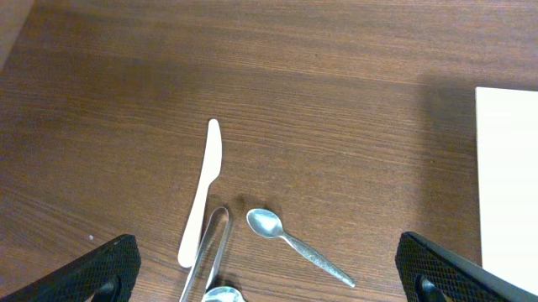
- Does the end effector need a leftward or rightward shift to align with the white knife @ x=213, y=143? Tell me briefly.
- Left, judging by the image.
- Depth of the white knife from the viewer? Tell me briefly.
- The white knife sits about 34.5 cm away.
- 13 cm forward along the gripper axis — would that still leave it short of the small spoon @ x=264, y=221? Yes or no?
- yes
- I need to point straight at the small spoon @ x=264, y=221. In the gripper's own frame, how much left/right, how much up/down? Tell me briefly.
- Shift 0.6 cm to the left and 13.3 cm down.
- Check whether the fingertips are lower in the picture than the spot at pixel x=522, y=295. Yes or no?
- No.
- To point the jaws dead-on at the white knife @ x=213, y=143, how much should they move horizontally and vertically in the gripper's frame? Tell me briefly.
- It's 7.1 cm to the left and 7.1 cm down.
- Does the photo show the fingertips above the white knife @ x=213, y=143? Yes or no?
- No.
